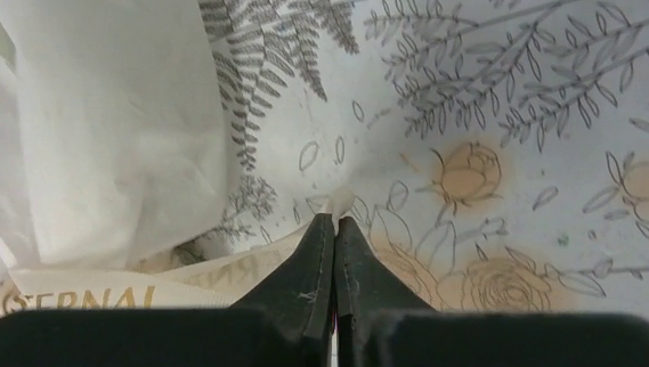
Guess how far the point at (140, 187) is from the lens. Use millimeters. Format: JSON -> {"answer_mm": 173}
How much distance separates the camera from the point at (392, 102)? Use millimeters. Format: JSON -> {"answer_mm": 149}
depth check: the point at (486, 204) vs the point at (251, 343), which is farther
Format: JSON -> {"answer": "point at (486, 204)"}
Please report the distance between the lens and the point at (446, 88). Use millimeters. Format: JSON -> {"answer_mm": 139}
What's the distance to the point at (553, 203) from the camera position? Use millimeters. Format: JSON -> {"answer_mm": 133}
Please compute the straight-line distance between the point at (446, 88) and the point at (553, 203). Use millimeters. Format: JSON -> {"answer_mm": 43}
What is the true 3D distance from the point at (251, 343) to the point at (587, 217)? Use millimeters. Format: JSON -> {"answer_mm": 121}
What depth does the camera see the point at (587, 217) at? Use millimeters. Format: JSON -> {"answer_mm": 129}
